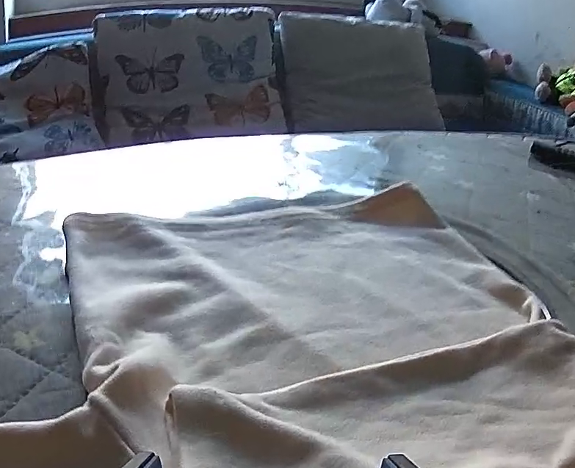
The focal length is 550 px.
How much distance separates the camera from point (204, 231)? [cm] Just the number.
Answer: 38.7
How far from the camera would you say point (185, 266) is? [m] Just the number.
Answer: 0.332
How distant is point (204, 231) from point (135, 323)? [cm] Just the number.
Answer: 12.5
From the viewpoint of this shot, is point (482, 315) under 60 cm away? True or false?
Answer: true
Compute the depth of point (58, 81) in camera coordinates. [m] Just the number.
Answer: 1.585
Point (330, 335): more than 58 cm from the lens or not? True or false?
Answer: false
